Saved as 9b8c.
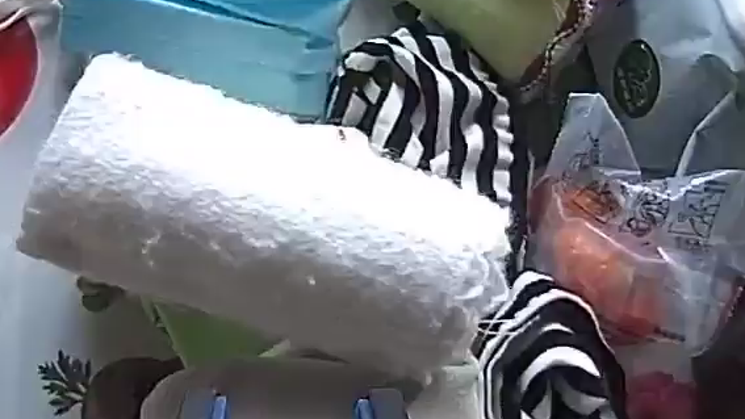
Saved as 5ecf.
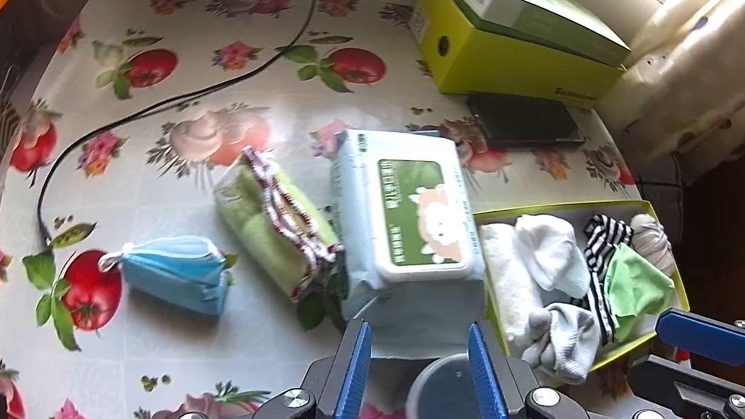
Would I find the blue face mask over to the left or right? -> Left.
